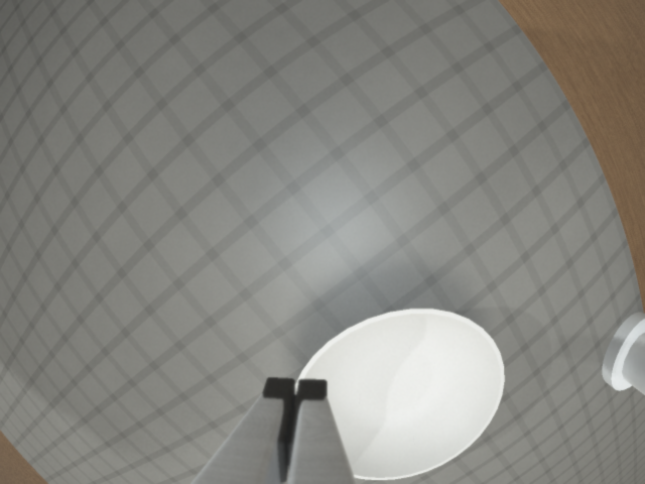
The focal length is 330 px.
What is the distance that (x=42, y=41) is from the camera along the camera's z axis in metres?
0.189

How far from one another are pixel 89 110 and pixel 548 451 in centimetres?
57.7

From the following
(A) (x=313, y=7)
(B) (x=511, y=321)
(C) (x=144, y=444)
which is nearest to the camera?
(A) (x=313, y=7)

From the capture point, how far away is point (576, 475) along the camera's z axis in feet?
0.915

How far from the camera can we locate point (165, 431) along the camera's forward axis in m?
0.253

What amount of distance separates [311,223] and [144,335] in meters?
0.166

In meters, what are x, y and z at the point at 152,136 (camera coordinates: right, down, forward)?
(-0.124, -0.077, 0.209)

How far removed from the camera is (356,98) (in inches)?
8.11

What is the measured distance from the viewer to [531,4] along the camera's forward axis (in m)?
0.925

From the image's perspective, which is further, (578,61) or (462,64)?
(578,61)

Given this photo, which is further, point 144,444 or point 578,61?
point 578,61

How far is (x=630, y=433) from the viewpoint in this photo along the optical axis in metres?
0.271

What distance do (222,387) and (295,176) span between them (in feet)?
0.581

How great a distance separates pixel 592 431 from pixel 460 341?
0.294m

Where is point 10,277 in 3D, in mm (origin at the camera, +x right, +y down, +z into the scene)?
(-321, 37, 228)

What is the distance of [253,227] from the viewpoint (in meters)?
0.221

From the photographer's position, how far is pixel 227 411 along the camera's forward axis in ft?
0.810

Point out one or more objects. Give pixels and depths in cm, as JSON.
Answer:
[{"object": "bowl", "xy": [409, 389], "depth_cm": 23.8}]
